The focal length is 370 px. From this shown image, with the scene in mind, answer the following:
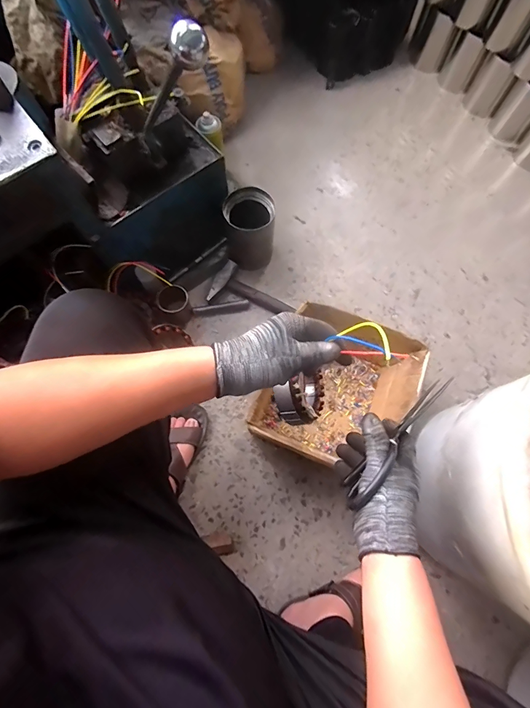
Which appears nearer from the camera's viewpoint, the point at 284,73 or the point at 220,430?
the point at 220,430

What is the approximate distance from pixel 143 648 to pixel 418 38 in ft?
5.291

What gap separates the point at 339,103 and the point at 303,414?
1067mm

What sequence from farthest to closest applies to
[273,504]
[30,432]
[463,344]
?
[463,344] > [273,504] > [30,432]

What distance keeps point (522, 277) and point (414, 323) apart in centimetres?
36.6

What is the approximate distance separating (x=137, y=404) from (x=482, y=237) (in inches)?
43.15

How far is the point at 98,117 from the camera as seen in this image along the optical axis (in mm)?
628

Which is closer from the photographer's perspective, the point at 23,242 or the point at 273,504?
the point at 23,242

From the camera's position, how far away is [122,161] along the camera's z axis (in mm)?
657

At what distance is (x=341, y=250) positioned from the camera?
101.1cm

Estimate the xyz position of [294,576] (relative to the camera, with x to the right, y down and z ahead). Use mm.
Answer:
(60, 452, 754)

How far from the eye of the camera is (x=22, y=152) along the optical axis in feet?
1.692

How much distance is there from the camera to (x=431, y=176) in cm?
106.9

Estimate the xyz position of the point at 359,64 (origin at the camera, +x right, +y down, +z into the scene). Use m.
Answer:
(0.321, -0.982, 1.220)

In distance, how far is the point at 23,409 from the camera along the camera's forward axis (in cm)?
31.3

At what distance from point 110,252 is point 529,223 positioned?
48.49 inches

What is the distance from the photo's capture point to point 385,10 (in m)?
1.105

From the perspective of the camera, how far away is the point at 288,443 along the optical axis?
0.696m

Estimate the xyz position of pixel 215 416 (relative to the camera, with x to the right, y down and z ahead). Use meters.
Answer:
(-0.112, 0.140, 0.826)

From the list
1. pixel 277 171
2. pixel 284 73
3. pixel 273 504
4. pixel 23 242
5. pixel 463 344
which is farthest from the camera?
pixel 284 73

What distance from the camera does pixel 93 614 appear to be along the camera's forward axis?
28.1cm

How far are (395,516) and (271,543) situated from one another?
1.564 ft

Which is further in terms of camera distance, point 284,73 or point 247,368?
point 284,73
